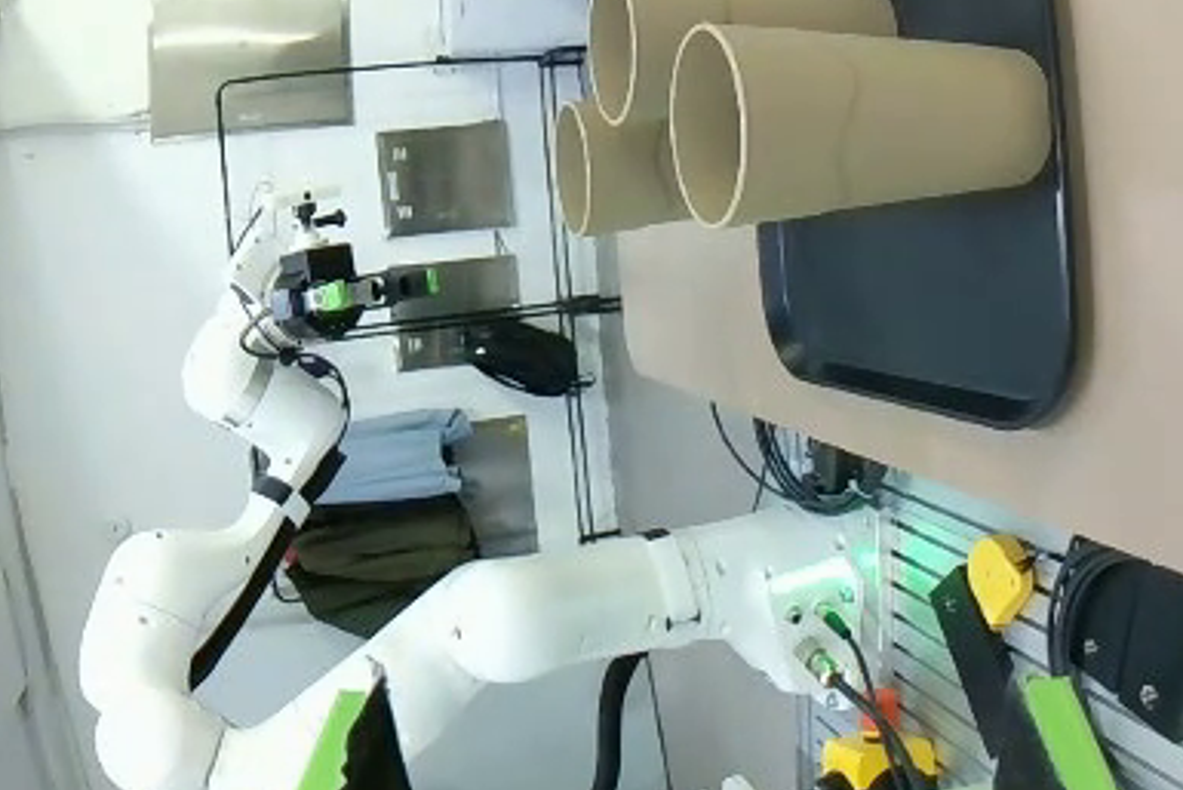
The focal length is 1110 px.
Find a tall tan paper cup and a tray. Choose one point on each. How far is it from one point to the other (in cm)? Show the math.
Tall tan paper cup: at (791, 121), depth ≈ 42.3 cm
Tray: at (929, 305), depth ≈ 60.3 cm
Gap in the image plane ≈ 11.1 cm
Depth gap = 60.3 - 42.3 = 18.0 cm
Total distance = √(gap in the image plane² + depth gap²) = √(11.1² + 18.0²) = 21.1 cm
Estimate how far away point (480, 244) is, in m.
4.317
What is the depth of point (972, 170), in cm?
47.5
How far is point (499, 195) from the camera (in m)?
4.321
